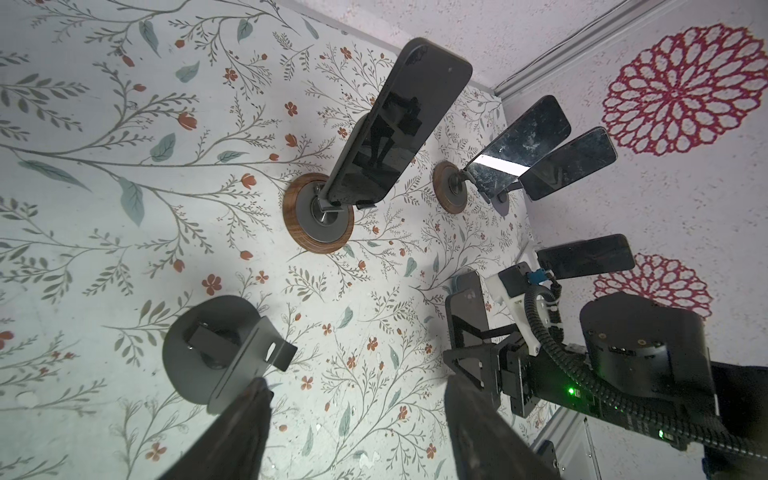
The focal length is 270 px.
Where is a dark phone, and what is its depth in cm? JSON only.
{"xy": [428, 79], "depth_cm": 18.9}
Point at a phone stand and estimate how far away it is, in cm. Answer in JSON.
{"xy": [222, 344], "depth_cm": 22.1}
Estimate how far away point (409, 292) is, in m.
0.39
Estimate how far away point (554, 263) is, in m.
0.58
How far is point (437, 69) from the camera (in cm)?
18.6
